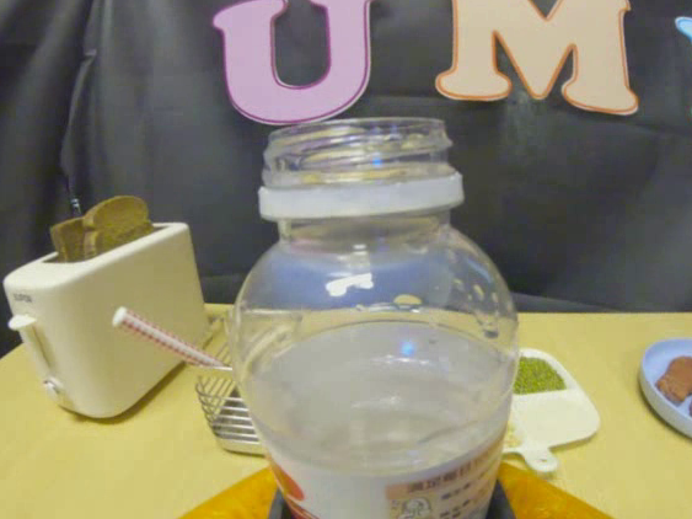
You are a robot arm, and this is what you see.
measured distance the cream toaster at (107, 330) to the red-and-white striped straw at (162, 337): 0.131m
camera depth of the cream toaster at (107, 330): 0.312m
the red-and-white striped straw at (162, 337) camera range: 0.230m
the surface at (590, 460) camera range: 0.233m
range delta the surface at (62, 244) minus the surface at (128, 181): -0.385m
